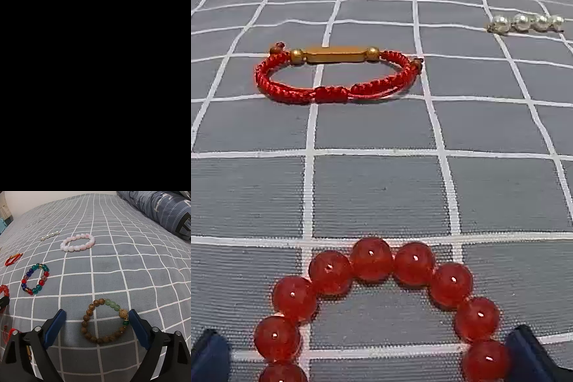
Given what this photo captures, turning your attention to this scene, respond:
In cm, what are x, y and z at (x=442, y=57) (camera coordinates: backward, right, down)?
(-20.3, 3.2, -7.1)

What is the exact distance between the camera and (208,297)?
0.115 m

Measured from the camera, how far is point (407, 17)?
232 millimetres

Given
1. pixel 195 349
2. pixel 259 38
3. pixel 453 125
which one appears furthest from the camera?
pixel 259 38

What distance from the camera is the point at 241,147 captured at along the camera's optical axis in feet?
0.496

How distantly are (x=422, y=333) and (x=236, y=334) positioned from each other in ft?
0.184

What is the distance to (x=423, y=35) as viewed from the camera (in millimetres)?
218

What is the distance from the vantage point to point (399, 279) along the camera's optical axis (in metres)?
0.123

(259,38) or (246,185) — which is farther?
(259,38)

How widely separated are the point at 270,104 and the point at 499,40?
0.139 meters

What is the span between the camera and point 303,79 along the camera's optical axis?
18.1cm

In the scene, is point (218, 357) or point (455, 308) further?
point (455, 308)

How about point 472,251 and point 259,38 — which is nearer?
point 472,251

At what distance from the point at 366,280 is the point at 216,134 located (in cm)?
8.8

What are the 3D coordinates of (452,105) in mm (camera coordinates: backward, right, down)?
(-176, 31, -39)

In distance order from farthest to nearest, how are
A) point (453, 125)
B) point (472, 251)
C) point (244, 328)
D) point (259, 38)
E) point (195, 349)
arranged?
point (259, 38) > point (453, 125) > point (472, 251) > point (244, 328) > point (195, 349)

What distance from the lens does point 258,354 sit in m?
0.106

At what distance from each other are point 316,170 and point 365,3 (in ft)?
0.498

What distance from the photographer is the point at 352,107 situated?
0.552 feet

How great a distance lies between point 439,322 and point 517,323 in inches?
1.00

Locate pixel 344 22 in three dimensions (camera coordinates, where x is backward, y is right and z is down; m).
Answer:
(-0.224, -0.021, -0.101)

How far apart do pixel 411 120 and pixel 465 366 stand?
10.0 centimetres

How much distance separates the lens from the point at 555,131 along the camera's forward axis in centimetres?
17.2
